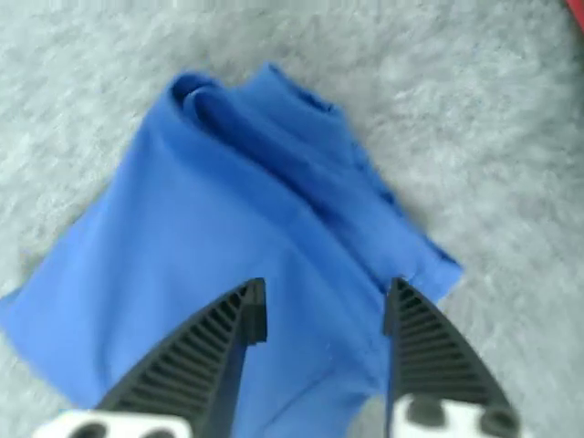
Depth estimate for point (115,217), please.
about 0.188 m
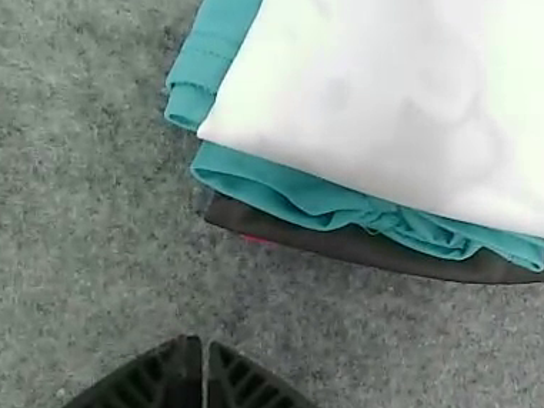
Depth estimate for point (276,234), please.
about 0.230 m
